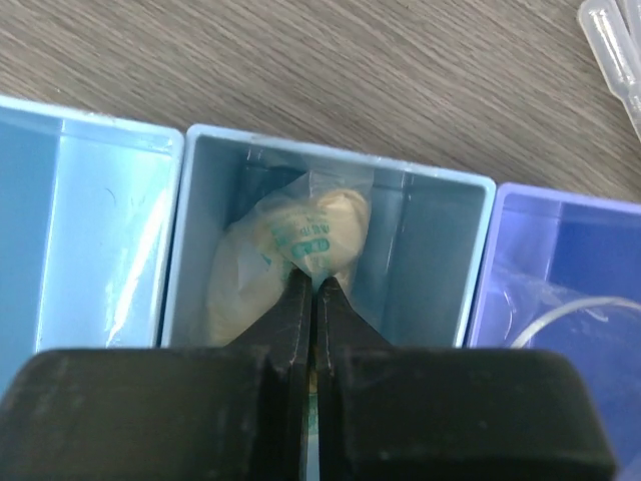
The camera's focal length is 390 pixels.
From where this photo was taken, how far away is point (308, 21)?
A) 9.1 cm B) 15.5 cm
B

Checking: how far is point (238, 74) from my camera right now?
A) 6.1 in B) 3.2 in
A

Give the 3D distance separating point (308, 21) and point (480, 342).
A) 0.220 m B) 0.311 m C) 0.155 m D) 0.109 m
C

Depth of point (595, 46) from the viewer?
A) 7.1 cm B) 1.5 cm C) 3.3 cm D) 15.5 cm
D

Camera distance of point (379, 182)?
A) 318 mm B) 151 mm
B

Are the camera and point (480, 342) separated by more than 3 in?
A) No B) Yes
B

